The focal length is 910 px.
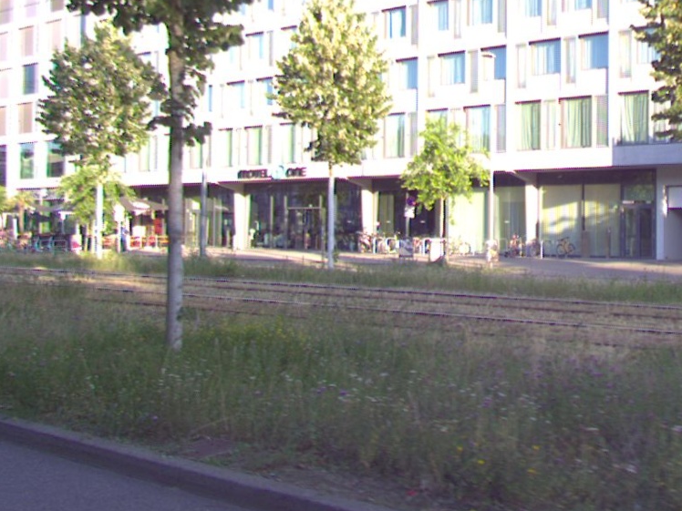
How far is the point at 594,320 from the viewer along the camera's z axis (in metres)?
12.0

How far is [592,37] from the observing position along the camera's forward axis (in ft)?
133

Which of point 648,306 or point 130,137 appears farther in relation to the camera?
point 130,137

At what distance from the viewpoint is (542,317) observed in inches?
494

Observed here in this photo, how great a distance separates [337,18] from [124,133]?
10.1 meters

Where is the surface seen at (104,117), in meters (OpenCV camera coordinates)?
(-7.03, -4.14, 29.67)

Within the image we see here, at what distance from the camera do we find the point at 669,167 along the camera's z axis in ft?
126

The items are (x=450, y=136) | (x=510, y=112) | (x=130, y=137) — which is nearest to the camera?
(x=130, y=137)

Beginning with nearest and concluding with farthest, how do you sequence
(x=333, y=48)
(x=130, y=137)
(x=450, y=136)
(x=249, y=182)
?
(x=333, y=48), (x=130, y=137), (x=450, y=136), (x=249, y=182)

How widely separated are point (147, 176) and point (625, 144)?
36078mm

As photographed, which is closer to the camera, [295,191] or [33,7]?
[295,191]

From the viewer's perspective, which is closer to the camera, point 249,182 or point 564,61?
point 564,61

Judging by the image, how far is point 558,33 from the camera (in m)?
41.3

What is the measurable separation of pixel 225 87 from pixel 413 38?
15.8 meters

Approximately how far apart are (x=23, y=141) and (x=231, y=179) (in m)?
29.7

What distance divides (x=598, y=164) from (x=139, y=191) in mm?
39146

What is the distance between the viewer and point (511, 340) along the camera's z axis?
9753mm

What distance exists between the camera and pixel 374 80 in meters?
23.2

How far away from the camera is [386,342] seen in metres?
8.71

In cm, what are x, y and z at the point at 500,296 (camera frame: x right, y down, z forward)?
(297, 76, 1685)

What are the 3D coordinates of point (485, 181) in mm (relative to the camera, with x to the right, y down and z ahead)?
(6257, -3094, 38818)

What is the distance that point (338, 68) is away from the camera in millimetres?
22190

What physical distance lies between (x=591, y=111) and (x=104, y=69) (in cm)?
2129
